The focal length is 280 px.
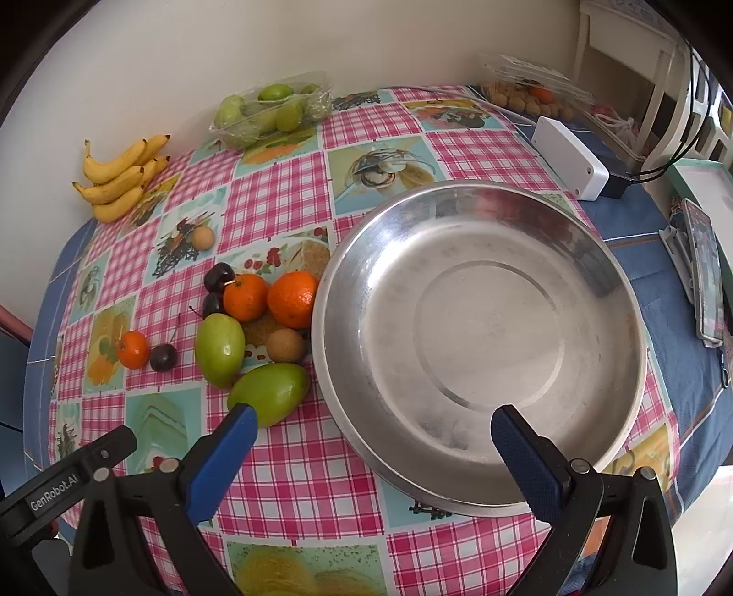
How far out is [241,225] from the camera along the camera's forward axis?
0.858 ft

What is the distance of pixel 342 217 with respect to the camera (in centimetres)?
24.2

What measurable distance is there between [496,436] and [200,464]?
104mm

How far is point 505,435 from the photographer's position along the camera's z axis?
88 millimetres

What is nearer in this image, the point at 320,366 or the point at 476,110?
the point at 320,366

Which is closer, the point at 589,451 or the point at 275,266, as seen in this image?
the point at 589,451

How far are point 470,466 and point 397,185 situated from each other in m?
0.25

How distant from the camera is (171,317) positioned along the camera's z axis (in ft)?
0.74

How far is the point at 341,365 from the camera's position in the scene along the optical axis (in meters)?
0.17

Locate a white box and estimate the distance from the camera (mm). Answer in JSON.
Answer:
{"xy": [570, 155], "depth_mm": 209}

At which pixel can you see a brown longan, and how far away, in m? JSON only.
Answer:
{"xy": [286, 344], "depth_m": 0.178}

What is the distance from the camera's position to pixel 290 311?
178 millimetres

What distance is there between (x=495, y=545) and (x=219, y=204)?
0.42 metres

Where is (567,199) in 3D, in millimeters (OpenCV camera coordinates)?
(209, -132, 226)

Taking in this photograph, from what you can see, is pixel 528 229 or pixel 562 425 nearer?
pixel 562 425

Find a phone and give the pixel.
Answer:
(705, 270)

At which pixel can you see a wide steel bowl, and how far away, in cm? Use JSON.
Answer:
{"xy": [475, 321], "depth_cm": 19.0}

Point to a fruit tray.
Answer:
(532, 94)

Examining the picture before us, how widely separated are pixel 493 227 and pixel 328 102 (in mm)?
298

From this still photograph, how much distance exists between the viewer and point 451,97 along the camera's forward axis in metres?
0.34

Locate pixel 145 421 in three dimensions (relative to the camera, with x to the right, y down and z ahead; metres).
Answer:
(-0.211, 0.091, 0.187)

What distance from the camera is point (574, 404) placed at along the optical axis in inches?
6.09
